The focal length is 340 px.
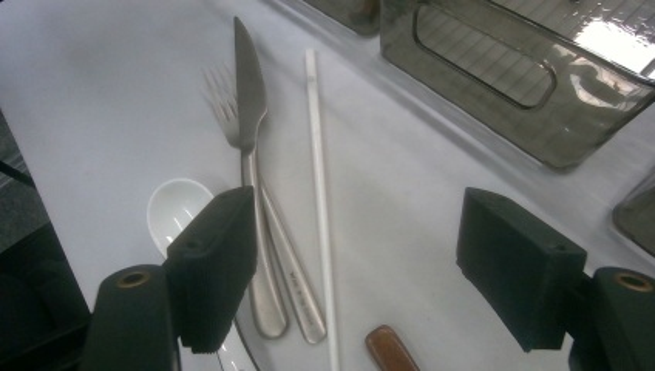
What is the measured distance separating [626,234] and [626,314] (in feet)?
0.520

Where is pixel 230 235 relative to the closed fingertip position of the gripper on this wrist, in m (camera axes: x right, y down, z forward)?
(-0.031, 0.005, -0.033)

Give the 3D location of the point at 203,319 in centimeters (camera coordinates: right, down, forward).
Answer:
(-2.6, 2.7, 6.9)

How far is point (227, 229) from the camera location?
7.7 centimetres

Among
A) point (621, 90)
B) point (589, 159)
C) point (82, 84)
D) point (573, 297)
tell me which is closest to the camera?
point (573, 297)

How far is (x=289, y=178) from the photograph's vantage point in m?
0.217

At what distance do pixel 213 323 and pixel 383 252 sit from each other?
0.430ft

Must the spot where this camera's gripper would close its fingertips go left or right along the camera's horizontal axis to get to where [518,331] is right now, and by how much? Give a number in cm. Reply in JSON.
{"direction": "right", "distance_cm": 3.5}

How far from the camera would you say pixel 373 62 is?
0.248 metres

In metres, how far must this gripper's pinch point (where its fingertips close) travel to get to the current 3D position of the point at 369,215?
0.089

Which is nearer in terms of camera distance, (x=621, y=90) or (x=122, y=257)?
(x=621, y=90)

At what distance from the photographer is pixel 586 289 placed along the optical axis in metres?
0.065

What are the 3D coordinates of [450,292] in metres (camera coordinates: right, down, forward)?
(0.064, 0.056, 0.175)

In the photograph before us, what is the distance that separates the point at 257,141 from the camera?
21.7 cm

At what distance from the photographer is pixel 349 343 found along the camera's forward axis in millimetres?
171

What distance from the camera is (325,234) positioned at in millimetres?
197

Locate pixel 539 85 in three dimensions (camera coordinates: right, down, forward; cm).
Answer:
(10.2, -4.8, 16.1)

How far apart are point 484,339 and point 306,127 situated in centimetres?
16.2

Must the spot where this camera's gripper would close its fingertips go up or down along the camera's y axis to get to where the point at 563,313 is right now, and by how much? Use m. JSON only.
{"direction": "down", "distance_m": 0.020}

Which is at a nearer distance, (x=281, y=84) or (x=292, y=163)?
(x=292, y=163)

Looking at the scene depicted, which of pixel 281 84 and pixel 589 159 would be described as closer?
pixel 589 159

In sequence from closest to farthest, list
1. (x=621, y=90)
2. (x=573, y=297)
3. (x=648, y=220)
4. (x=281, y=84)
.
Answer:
(x=573, y=297), (x=621, y=90), (x=648, y=220), (x=281, y=84)

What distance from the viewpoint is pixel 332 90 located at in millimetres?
242

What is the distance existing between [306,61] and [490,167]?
0.152m

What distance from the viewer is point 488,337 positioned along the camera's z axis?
0.538 feet

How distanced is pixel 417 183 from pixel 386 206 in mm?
24
